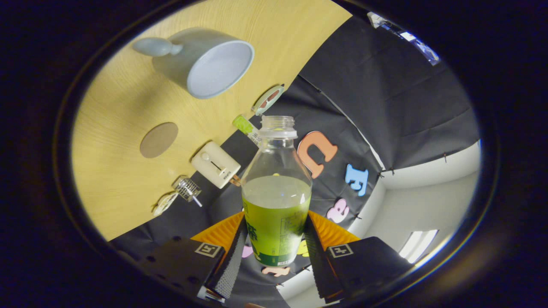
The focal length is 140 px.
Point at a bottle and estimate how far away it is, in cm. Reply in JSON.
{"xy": [276, 180], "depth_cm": 9.8}
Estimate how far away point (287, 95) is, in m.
0.89
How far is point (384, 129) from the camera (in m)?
0.88
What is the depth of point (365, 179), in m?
1.18
